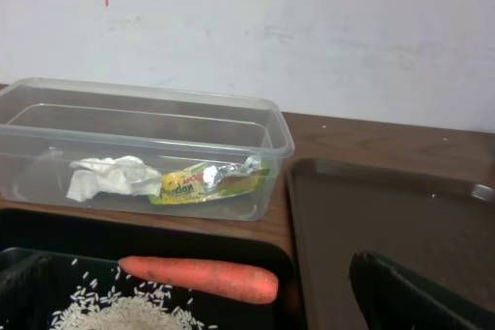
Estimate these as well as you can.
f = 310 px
(1) Treated as a south-up map, would the orange carrot lie to the south of the crumpled wrapper? Answer in JSON.
Solution: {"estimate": "no"}
(2) Starting a slow upward pan at the bottom of the picture, which would a viewer see before the other: the orange carrot or the crumpled wrapper? Answer in JSON.
Solution: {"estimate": "the orange carrot"}
